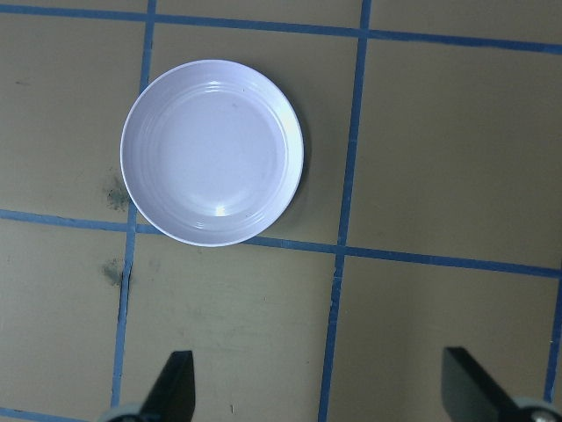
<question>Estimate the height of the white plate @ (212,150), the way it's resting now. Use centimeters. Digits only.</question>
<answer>2.3</answer>
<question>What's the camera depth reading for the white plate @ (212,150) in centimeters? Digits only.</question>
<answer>45.3</answer>
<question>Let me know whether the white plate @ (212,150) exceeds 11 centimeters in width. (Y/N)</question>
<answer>Y.</answer>
